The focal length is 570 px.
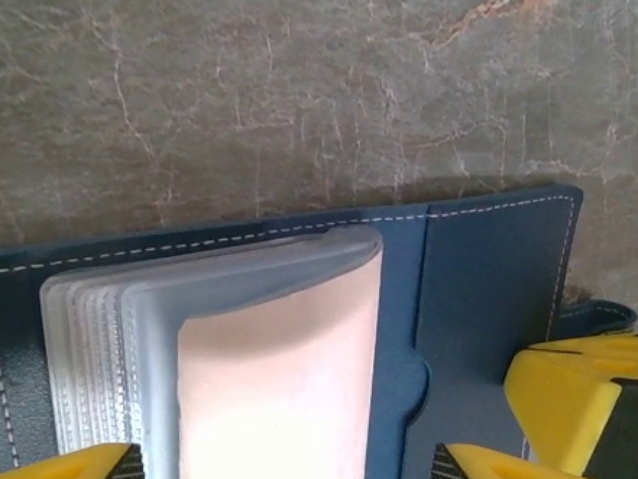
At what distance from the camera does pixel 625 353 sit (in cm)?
16.5

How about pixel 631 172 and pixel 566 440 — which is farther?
pixel 631 172

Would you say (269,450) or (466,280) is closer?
(269,450)

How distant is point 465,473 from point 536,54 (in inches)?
4.48

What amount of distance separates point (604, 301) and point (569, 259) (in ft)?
0.09

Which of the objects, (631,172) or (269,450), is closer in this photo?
(269,450)

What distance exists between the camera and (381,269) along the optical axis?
13.4 cm

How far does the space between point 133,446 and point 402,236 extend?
81mm

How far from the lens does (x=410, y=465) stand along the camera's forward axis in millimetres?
167

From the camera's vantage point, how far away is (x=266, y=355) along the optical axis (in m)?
0.11

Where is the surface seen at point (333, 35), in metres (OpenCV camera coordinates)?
(0.003, -0.043, 0.121)

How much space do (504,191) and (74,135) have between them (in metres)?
0.11

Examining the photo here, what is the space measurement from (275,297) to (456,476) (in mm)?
48

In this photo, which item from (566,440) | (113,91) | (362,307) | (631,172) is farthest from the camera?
(631,172)

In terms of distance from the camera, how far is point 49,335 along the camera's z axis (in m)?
0.11

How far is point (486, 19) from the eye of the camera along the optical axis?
0.14 metres

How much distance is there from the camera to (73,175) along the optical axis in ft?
0.34

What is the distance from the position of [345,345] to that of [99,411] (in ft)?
0.17

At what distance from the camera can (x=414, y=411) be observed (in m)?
0.16

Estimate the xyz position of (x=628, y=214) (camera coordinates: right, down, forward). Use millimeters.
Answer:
(100, -8, 192)

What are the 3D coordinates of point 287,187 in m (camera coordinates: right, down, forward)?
(-0.007, -0.011, 0.127)

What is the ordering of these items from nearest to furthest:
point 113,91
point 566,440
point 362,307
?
point 113,91
point 362,307
point 566,440

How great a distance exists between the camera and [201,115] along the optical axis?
0.11 metres
